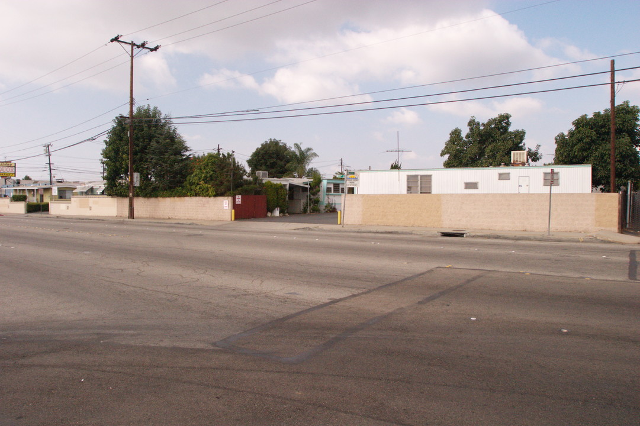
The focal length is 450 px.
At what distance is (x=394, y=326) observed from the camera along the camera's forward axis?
20.8 ft

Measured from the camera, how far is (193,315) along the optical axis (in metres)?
7.15

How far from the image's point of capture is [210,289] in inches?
355

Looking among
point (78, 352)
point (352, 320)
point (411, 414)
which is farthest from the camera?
point (352, 320)

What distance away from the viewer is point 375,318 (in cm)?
681

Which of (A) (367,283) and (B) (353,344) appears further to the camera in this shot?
(A) (367,283)

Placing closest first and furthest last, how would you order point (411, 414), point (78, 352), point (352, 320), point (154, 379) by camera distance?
point (411, 414), point (154, 379), point (78, 352), point (352, 320)

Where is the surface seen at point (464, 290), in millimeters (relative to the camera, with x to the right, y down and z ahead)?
(2761, 1477, 8625)

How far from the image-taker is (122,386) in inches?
174

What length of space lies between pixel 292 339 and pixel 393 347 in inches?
50.8

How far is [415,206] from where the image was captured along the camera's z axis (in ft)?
85.0

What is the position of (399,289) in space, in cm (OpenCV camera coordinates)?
(157, 149, 884)

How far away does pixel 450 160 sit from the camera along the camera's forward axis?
44.8 metres

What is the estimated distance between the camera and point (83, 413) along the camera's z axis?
388 cm

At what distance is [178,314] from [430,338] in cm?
392

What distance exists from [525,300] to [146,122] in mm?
38136

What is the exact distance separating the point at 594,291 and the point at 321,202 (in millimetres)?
38978

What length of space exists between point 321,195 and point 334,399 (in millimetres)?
43237

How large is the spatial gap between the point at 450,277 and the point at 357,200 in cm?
1800

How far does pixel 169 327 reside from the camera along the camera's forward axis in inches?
255

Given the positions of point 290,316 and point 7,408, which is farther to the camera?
point 290,316

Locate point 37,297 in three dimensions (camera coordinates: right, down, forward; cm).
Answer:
(-538, 161, 860)

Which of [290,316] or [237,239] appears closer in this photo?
[290,316]
